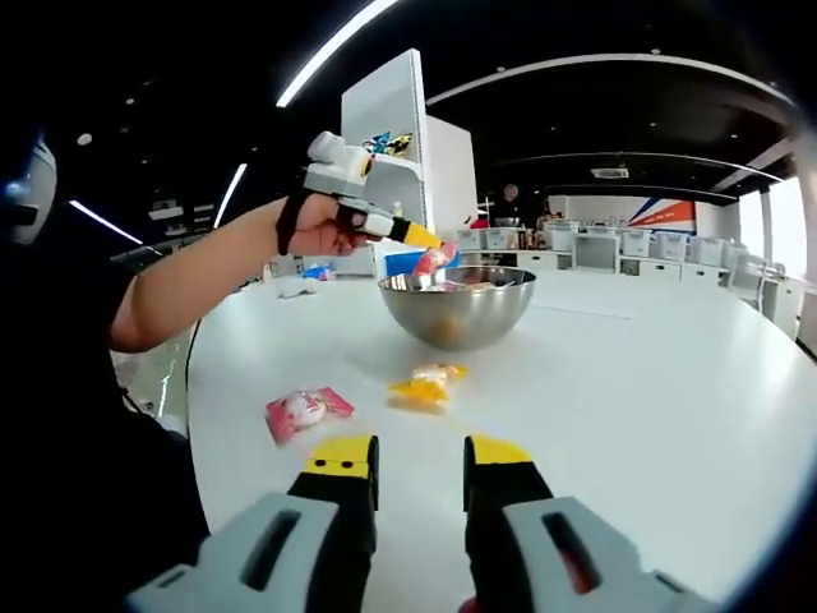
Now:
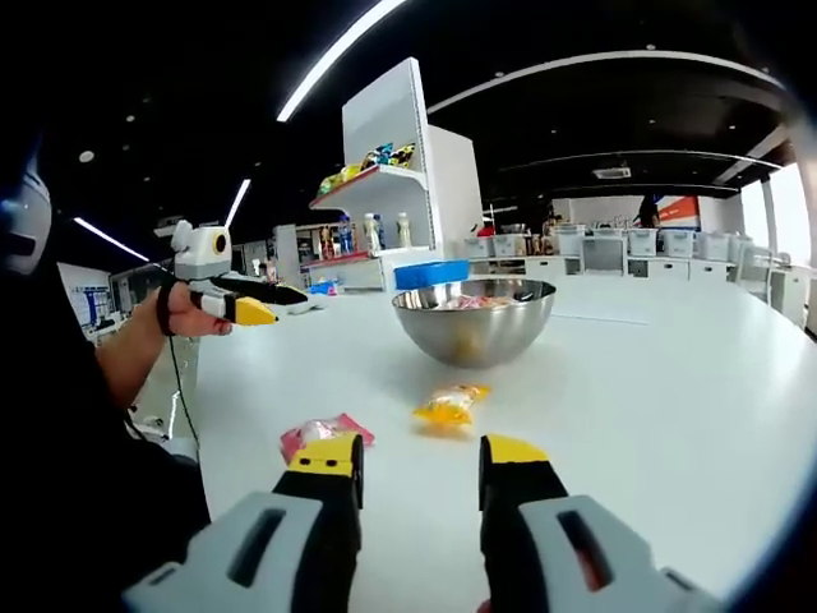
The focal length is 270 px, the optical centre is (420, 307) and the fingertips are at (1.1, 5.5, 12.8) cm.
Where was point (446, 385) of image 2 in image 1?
[424, 363]
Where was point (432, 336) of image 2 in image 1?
[413, 316]
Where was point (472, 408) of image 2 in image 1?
[449, 385]
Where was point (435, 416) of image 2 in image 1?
[413, 392]
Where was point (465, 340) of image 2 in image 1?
[445, 321]
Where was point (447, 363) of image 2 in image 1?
[428, 343]
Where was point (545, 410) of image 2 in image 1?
[521, 391]
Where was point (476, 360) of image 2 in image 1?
[456, 342]
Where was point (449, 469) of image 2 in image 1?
[426, 442]
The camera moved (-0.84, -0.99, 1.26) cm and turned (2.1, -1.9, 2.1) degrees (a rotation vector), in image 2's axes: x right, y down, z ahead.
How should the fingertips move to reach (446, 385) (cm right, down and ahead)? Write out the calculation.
Same point in image 1: (424, 363)
Lens distortion: too large to triangulate
Estimated depth ≈ 28.7 cm
Right of the camera ≈ 2.8 cm
Down from the camera ≈ 8.6 cm
From the fingertips = (right, down, depth) - fingertips = (2.8, 8.6, 28.7) - (1.1, 5.5, 12.8) = (1.7, 3.1, 15.9) cm
Would closing now pinch that exact spot? no
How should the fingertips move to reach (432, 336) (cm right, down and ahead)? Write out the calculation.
Same point in image 1: (413, 316)
Lens distortion: too large to triangulate
Estimated depth ≈ 26.9 cm
Right of the camera = (x - centre x) · depth / focal length = (432 - 420) · 26.9 / 270 = 1.2 cm
Down from the camera = (y - centre y) · depth / focal length = (336 - 307) · 26.9 / 270 = 2.9 cm
From the fingertips = (right, down, depth) - fingertips = (1.2, 2.9, 26.9) - (1.1, 5.5, 12.8) = (0.1, -2.6, 14.1) cm
Would closing now pinch that exact spot? no
